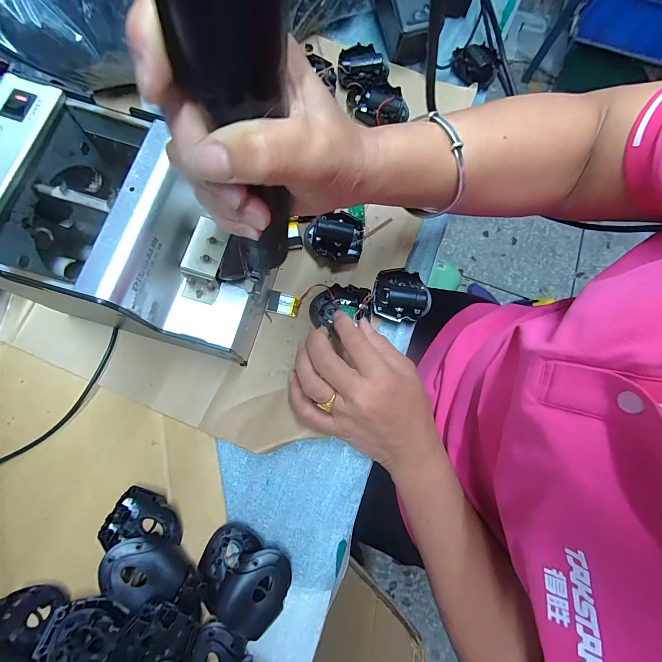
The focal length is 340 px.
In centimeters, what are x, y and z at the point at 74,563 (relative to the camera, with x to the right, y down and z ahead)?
(-20.7, 18.7, 27.3)

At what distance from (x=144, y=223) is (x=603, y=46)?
1.560 meters

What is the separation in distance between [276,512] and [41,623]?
192 millimetres

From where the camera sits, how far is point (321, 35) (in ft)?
1.374

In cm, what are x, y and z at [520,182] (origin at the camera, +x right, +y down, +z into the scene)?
(14.2, -11.1, 25.3)

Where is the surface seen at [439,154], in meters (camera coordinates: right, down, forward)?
(0.071, -0.115, 0.220)

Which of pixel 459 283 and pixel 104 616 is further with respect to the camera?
pixel 459 283

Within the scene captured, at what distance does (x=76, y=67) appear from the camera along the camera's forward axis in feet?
1.146

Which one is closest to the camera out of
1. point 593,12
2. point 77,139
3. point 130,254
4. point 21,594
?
point 130,254

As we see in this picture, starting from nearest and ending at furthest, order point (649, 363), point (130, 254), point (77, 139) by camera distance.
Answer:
point (649, 363)
point (130, 254)
point (77, 139)

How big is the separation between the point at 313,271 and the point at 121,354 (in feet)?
0.654

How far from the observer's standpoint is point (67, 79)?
0.368 meters

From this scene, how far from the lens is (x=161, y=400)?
30.9 cm

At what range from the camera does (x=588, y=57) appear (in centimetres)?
111.4

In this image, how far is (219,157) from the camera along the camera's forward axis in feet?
0.444

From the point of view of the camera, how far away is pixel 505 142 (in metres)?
0.230

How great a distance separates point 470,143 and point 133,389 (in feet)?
1.107

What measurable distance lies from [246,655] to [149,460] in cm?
17.2

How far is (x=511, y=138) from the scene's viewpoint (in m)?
0.230

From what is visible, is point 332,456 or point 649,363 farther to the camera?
point 332,456

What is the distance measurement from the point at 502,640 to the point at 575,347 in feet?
0.729

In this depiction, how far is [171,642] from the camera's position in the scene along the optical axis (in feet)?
0.833
